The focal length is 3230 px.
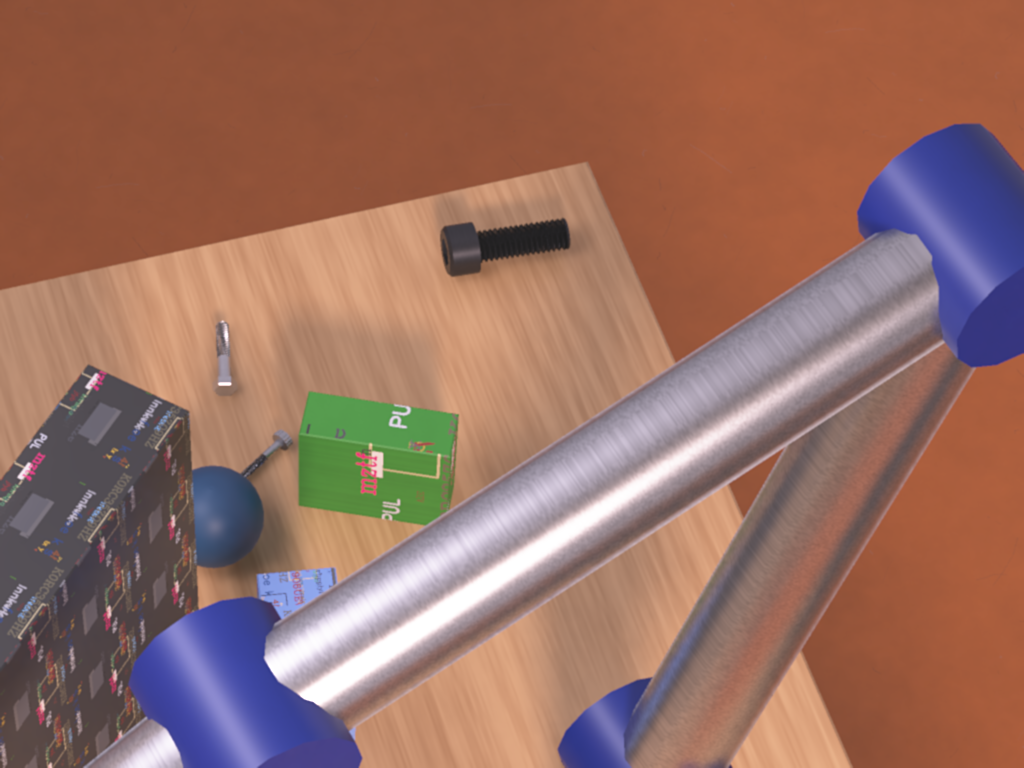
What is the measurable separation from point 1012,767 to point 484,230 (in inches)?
42.64

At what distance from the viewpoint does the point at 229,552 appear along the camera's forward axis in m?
1.772

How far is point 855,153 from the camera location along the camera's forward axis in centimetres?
322.4

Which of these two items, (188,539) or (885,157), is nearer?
(188,539)

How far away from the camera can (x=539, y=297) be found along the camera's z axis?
1929 mm

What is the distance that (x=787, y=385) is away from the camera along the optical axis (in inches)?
49.14

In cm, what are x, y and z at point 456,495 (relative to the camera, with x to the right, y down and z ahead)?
(-3.2, 6.4, 184.1)

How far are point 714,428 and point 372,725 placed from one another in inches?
21.75

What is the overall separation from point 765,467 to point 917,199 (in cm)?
174.2

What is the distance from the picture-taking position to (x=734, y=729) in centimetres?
145.2

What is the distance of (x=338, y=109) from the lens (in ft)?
10.571

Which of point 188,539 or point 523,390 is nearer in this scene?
point 188,539

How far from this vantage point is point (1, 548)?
147.7 cm

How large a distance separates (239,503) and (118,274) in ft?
0.718

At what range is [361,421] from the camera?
70.09 inches

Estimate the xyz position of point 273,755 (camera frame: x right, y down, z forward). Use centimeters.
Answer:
(-9.0, 14.0, 121.6)

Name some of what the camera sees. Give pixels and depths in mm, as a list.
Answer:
- box [376,458]: 1781 mm

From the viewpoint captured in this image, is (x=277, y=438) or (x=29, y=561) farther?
(x=277, y=438)
